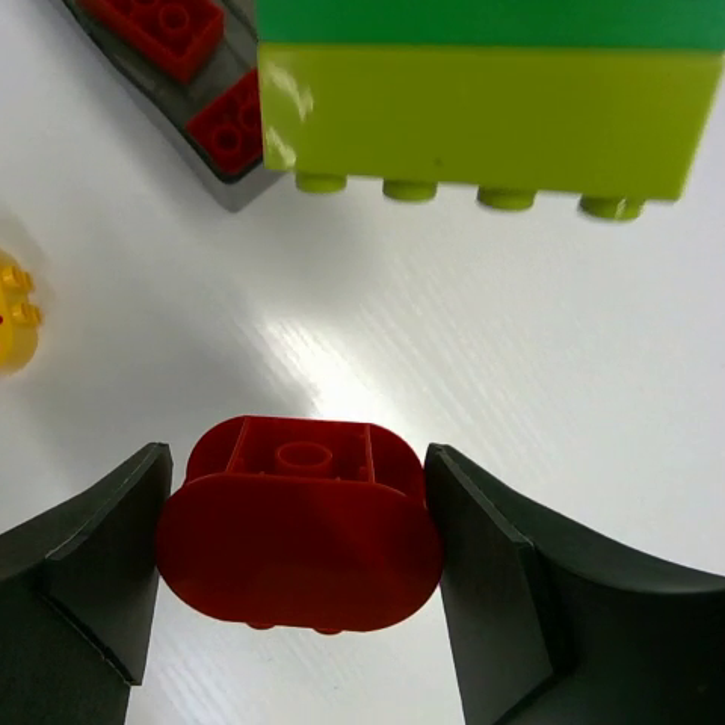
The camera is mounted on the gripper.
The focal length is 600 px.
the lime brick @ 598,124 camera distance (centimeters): 8.2
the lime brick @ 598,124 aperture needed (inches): 0.9
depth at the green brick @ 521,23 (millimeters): 78
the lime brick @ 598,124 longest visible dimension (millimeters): 62
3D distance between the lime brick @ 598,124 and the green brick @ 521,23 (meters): 0.017
